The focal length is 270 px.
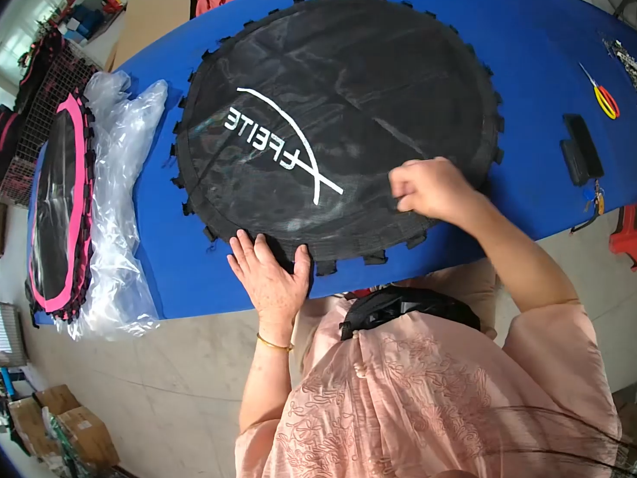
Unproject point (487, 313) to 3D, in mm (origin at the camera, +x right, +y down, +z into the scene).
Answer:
(379, 174, 498)

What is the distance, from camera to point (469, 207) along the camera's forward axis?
30.2 centimetres

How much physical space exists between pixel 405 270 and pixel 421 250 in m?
0.040

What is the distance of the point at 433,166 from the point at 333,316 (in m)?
0.360

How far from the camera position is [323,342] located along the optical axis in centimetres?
50.4

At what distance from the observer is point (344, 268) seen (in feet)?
1.417

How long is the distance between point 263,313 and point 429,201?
1.010ft

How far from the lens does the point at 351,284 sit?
16.95 inches

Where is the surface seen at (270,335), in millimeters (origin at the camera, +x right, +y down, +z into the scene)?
(-80, 155, 407)

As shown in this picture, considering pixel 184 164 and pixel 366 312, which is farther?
pixel 184 164

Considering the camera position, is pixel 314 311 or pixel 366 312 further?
pixel 314 311

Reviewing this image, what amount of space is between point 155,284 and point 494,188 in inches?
28.49

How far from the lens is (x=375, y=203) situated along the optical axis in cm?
43.6

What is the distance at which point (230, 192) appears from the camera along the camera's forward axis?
1.619ft

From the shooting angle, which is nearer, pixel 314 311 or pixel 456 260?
pixel 456 260

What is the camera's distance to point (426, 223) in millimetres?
408

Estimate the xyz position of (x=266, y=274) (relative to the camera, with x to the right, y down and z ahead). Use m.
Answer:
(-0.083, 0.056, 0.414)

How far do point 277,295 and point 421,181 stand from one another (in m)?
0.274

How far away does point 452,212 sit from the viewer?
31.7 cm

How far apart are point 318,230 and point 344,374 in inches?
9.73

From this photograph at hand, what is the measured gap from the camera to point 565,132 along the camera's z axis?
373mm
